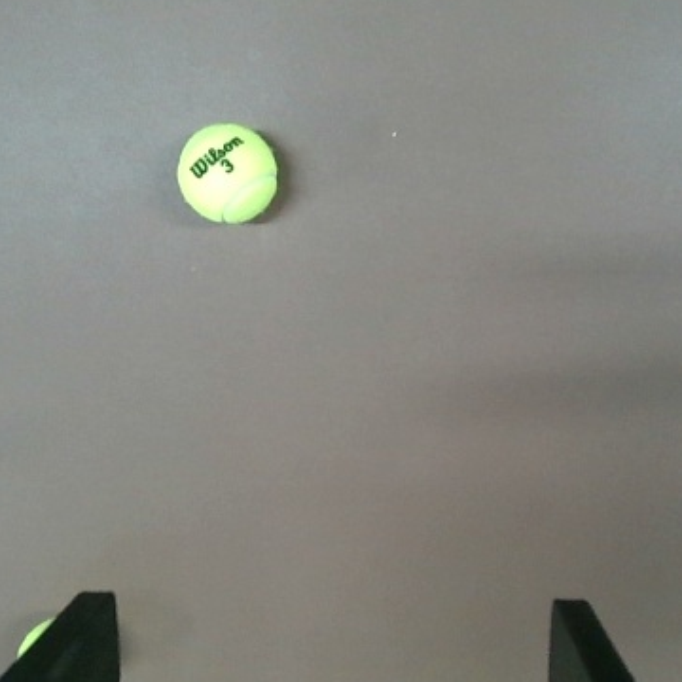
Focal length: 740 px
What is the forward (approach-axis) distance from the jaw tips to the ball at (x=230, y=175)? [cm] 34.6 cm
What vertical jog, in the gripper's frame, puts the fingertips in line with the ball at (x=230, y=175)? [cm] 15.9 cm up
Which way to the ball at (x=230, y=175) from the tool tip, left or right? left
